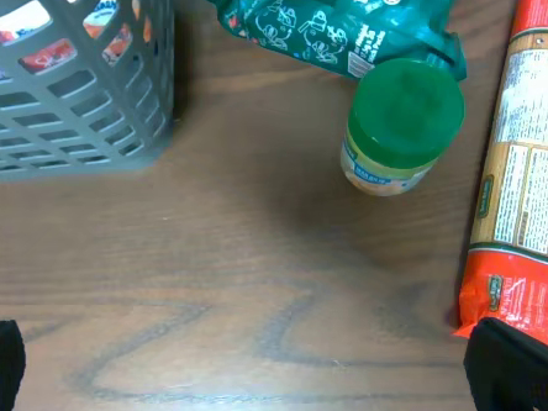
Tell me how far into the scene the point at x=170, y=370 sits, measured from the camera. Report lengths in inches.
11.1 inches or so.
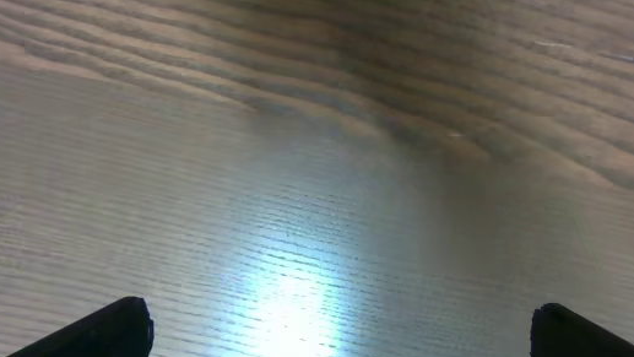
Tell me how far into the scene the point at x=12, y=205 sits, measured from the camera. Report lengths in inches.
9.2 inches or so.
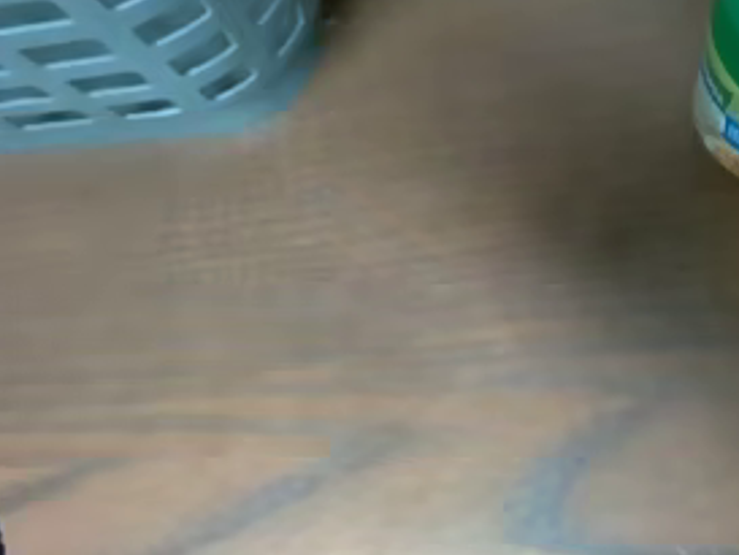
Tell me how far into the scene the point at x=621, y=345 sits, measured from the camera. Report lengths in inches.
11.4 inches or so.
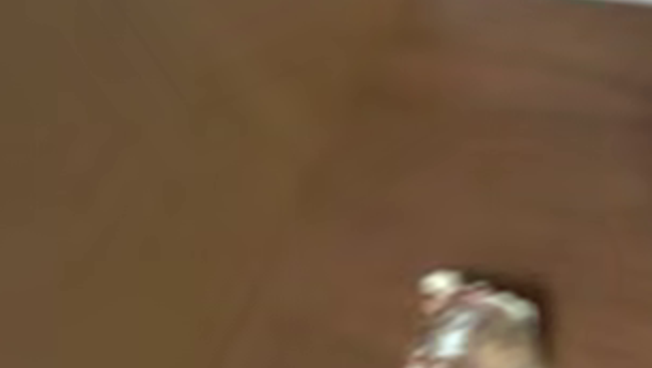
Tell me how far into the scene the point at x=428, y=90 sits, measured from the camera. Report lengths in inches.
25.2 inches or so.
